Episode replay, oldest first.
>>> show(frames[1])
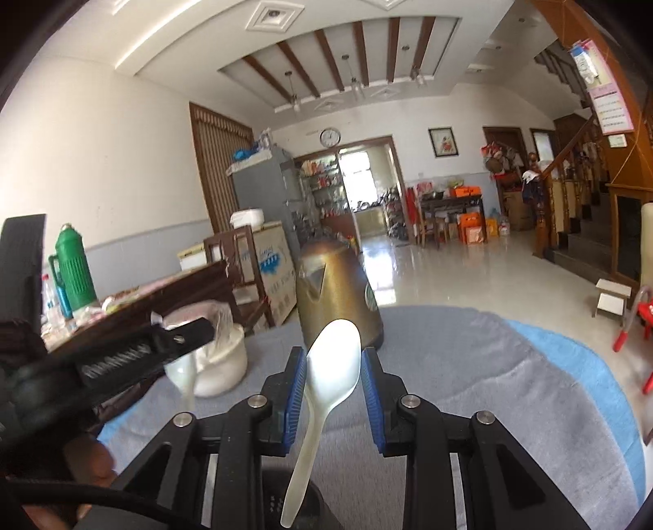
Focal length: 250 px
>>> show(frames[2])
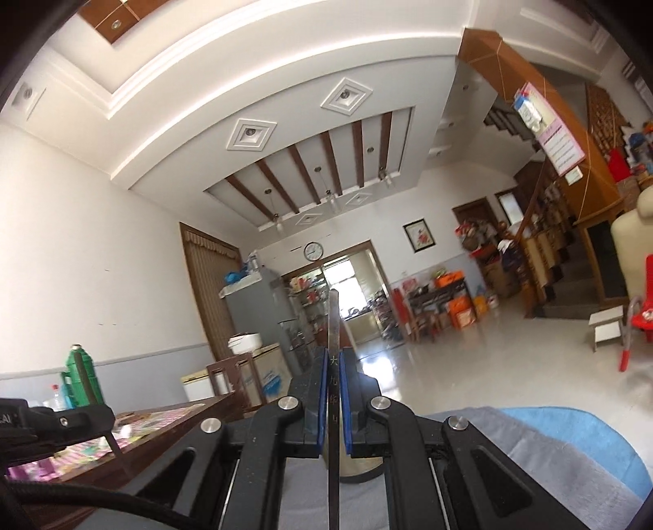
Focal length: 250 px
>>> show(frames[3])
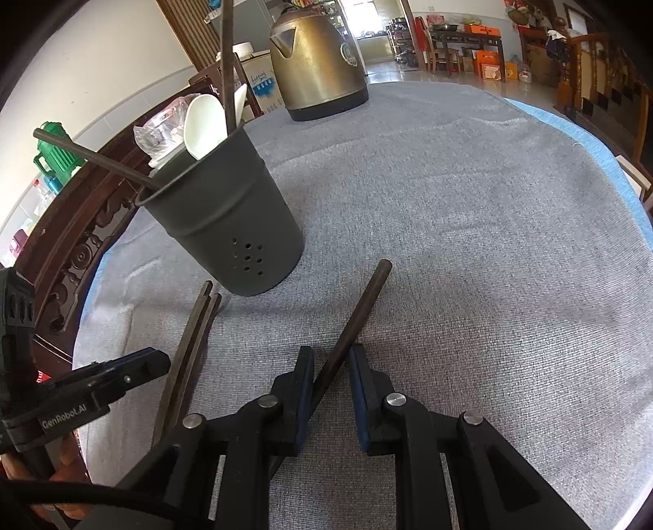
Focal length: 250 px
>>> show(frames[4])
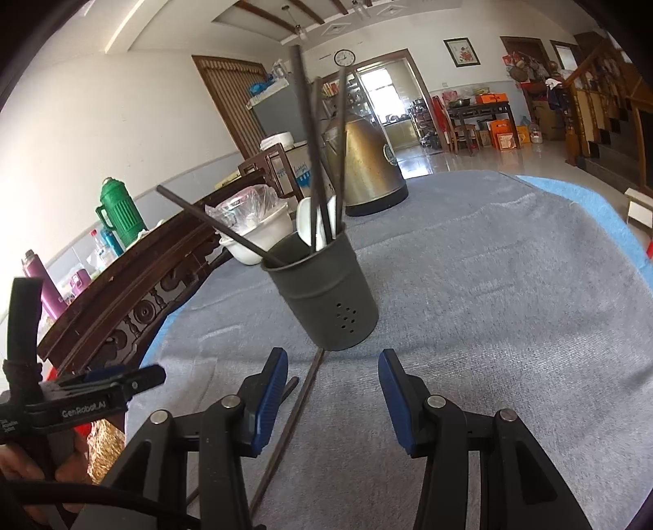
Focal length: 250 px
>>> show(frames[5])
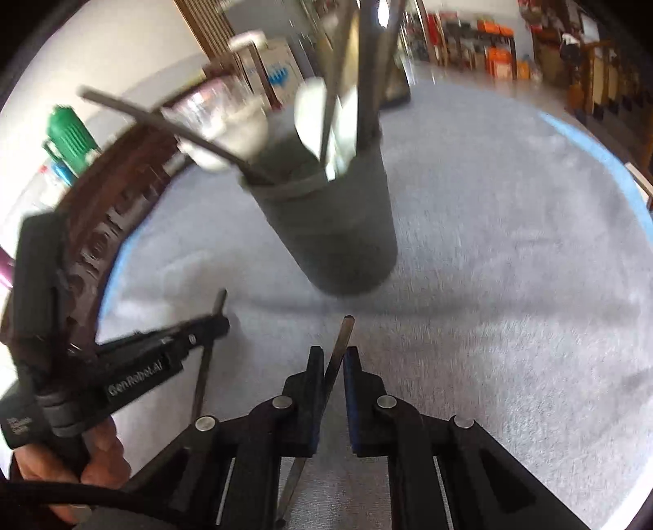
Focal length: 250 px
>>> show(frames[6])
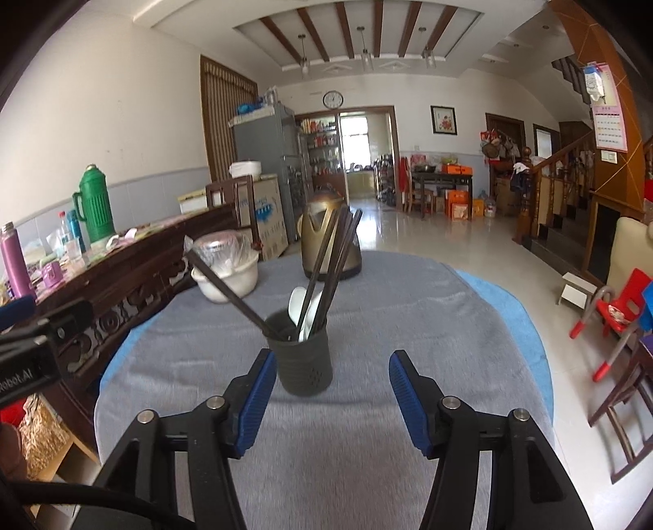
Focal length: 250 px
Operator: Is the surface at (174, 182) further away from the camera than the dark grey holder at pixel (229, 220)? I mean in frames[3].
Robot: no
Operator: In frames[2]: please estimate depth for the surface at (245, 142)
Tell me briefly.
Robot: It's 6.1 feet away.
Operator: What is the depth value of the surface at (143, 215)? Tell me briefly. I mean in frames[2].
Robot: Its depth is about 5.8 feet.
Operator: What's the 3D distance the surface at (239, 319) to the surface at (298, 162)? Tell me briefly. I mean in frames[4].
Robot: I'd say 6.2 feet.
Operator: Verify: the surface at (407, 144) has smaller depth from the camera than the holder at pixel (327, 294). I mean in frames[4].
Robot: no
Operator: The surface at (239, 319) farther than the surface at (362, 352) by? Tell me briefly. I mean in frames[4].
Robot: About 0.5 feet further away.
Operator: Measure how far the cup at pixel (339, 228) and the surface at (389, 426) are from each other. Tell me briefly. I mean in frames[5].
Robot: About 0.3 feet.
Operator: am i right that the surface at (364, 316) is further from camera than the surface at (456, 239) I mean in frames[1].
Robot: no
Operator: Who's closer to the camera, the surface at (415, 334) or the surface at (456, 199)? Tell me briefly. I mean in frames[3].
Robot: I'd say the surface at (415, 334).
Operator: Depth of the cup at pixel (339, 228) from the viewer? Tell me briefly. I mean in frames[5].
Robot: It's roughly 0.4 feet from the lens.
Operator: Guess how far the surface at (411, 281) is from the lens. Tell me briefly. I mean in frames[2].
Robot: Its depth is about 13.3 feet.
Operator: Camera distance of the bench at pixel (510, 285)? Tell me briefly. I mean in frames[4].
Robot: Roughly 0.6 feet.
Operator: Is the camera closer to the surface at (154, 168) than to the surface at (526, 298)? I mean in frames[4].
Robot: no
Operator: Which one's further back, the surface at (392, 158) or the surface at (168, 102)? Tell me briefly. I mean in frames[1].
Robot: The farther one is the surface at (392, 158).
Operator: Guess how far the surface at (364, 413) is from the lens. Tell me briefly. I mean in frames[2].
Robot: 0.3 feet from the camera.
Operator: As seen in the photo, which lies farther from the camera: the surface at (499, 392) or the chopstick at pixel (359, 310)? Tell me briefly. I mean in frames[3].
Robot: The chopstick at pixel (359, 310) is further.
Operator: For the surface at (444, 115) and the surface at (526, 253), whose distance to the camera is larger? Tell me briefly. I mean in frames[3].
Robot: The more distant is the surface at (444, 115).
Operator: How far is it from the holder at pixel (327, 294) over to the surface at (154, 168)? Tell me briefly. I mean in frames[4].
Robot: They're about 6.0 feet apart.
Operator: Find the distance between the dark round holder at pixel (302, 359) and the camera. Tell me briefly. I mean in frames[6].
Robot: 0.9 feet from the camera.
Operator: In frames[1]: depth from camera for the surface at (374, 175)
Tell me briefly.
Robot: It's about 12.9 feet away.
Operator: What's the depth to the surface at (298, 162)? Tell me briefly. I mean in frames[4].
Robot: The camera is 6.3 feet from the surface at (298, 162).
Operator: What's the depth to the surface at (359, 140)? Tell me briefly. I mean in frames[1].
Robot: Approximately 11.8 feet.
